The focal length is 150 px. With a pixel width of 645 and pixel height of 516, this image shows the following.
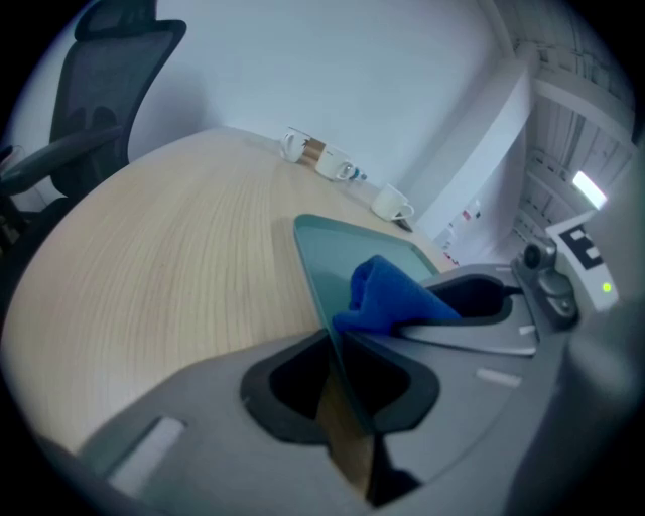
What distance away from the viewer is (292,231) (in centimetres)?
18.2

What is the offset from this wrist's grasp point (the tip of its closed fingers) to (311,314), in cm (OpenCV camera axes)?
(-1.8, -0.6, 0.8)

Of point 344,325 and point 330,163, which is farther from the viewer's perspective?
point 330,163

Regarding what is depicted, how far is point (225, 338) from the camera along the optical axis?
0.249ft

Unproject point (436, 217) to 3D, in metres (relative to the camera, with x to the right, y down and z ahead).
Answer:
(0.909, -0.320, 1.049)

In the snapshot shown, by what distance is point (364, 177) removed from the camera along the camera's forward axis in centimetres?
75.9

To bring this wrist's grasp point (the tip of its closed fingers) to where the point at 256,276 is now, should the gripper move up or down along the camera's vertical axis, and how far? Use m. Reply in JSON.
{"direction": "up", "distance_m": 0.037}

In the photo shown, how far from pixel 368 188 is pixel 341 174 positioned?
31.5 cm

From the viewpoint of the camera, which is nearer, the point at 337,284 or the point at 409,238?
the point at 337,284

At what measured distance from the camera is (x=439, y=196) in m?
0.890

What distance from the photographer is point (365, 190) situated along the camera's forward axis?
2.057 feet

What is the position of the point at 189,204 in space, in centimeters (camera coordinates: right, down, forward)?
(-14.9, -5.8, 13.0)

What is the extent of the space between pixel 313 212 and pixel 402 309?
0.666ft

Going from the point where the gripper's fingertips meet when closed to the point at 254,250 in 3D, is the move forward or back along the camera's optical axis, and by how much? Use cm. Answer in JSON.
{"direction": "forward", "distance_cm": 2.4}

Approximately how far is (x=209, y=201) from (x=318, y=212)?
0.168 metres

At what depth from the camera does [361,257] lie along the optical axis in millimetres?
213

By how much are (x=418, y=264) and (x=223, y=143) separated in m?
0.582

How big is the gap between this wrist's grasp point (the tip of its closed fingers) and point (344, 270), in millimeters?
77

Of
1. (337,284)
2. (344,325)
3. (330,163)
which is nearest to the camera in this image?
(344,325)

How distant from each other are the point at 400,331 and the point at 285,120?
88.1cm

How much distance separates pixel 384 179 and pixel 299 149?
79.3 cm

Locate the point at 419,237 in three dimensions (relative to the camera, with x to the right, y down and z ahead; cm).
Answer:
(37.7, -7.6, 54.4)

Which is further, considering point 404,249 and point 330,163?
point 330,163

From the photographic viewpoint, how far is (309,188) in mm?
320

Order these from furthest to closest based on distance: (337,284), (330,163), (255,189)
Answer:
(330,163) → (255,189) → (337,284)

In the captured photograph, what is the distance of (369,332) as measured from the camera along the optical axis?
0.107 m

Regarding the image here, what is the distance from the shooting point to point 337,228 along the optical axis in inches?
9.08
